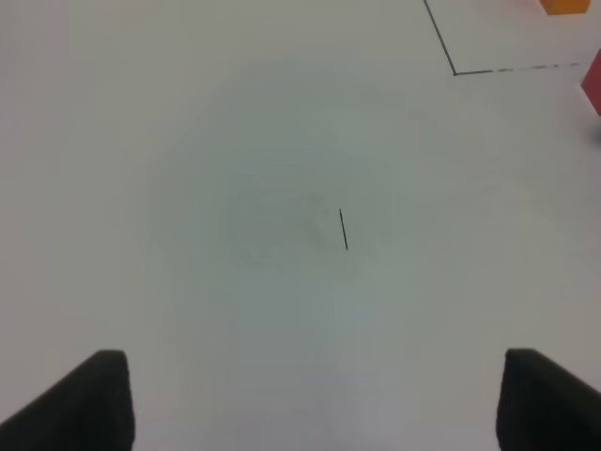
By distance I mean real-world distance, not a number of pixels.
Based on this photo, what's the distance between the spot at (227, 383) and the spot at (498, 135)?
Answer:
0.297 m
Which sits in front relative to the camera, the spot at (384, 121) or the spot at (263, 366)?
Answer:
The spot at (263, 366)
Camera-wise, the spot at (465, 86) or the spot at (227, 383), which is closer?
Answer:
The spot at (227, 383)
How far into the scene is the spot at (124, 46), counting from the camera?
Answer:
0.555 m
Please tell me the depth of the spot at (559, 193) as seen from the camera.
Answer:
0.440 m
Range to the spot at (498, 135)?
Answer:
0.476 m
